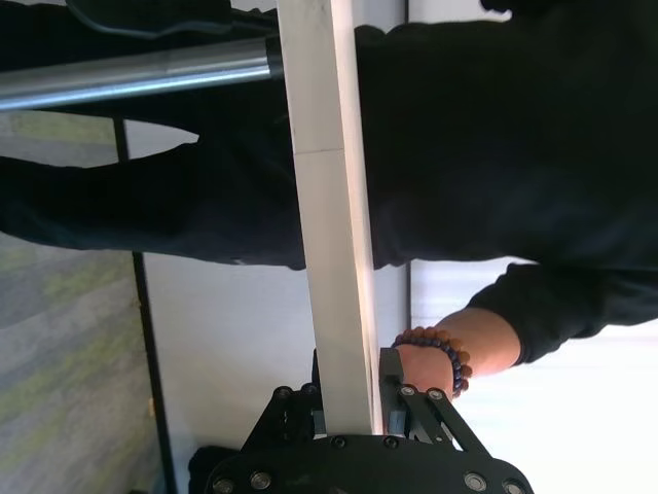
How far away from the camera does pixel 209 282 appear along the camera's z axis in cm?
148.7

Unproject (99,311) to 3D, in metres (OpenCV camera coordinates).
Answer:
(-0.748, 0.202, 1.311)

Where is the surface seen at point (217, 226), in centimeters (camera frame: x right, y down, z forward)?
(-16.9, -3.4, 61.6)

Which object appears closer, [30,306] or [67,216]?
[67,216]

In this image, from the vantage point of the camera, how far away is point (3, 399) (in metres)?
0.97

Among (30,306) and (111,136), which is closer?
(30,306)

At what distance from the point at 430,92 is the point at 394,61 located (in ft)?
0.23

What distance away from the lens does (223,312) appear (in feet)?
4.93

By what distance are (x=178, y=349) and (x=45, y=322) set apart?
533 mm

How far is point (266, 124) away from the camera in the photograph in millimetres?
580

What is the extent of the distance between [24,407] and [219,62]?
1.15m

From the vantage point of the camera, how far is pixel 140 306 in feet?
5.03

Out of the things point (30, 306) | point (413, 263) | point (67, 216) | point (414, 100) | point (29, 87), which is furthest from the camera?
point (413, 263)

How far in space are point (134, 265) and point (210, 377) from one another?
513mm

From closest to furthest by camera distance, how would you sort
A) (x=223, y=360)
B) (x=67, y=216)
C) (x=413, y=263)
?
(x=67, y=216)
(x=413, y=263)
(x=223, y=360)

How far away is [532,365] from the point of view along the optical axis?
1385mm

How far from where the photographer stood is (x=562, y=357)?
1361mm

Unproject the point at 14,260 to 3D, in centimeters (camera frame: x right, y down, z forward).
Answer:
(-79.1, 2.9, 101.1)

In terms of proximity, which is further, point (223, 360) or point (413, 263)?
point (223, 360)

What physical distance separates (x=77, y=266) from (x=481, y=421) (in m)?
1.45

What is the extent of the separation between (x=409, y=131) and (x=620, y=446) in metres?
1.51

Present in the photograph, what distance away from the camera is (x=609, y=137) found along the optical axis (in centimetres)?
46.6

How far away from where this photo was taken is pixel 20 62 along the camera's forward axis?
1.912 feet
